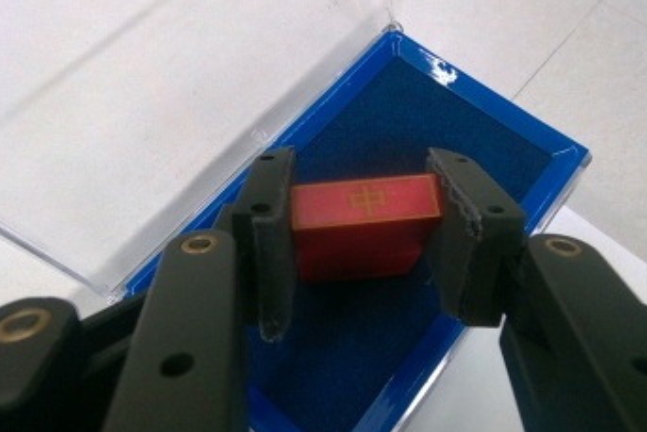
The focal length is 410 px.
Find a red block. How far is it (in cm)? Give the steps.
Location: (366, 221)
Edges: (295, 235), (438, 222)
Size in the image = √((438 − 295)² + (235 − 222)²) = 144 px
True size ≈ 3.4 cm
Distance from the camera = focal length × true size ÷ size in the image = 410 × 3.4 ÷ 144 = 9.7 cm
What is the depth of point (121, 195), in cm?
14.7
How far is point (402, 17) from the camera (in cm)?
17.6
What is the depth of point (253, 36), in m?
0.172
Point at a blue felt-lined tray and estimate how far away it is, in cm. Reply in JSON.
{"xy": [342, 378], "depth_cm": 11.1}
